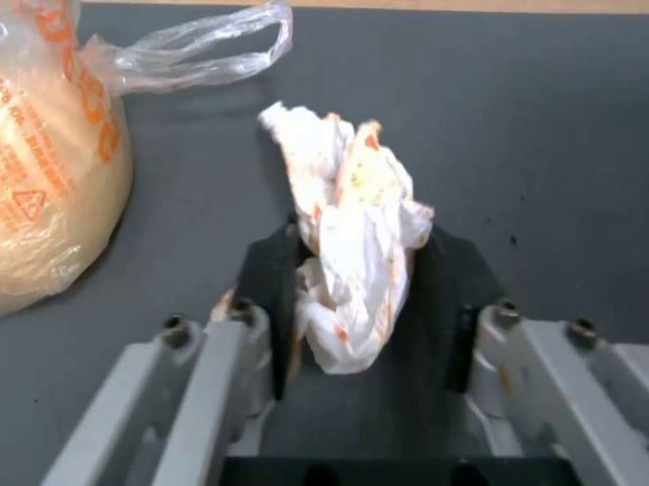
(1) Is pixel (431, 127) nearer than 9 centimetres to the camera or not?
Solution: No
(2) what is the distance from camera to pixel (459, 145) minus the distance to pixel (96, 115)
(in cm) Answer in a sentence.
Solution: Along the viewing axis, pixel (459, 145) lies beyond pixel (96, 115) by 3.2 centimetres.
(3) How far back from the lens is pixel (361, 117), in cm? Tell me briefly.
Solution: The depth at pixel (361, 117) is 14.9 centimetres.
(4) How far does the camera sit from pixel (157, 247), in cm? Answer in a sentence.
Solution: The estimated depth of pixel (157, 247) from the camera is 11.5 centimetres.
